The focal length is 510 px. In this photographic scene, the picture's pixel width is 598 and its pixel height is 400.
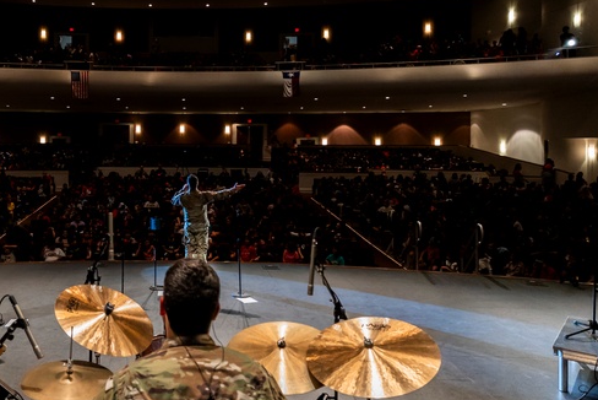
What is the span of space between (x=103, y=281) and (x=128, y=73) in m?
12.3

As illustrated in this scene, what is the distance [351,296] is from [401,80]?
42.7 feet

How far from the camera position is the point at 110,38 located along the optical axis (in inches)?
926

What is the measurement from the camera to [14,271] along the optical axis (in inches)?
322

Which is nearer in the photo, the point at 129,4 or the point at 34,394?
the point at 34,394

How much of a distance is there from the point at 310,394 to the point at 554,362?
2731 mm

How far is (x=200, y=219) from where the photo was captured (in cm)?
744

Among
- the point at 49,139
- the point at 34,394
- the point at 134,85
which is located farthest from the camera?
the point at 49,139

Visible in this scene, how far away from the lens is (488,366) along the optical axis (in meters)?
5.89

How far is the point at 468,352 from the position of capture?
6.21m

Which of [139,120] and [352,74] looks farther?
[139,120]

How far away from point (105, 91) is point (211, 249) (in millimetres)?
10577

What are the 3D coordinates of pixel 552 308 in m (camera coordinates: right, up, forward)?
(3.27, -1.41, 8.23)

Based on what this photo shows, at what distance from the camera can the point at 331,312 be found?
733 cm

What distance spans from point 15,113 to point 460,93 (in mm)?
20197

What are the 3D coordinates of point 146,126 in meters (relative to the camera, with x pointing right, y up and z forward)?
(-8.06, 3.81, 25.62)

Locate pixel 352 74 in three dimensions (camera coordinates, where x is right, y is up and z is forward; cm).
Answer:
(175, 463, 1925)

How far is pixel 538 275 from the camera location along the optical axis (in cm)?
1038

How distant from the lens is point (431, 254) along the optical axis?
1113 cm

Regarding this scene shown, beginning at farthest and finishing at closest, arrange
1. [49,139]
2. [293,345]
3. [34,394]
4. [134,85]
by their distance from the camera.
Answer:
[49,139] > [134,85] > [293,345] > [34,394]

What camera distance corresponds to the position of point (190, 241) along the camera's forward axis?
753cm

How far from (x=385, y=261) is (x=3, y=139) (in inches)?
806

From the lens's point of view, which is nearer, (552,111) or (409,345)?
(409,345)
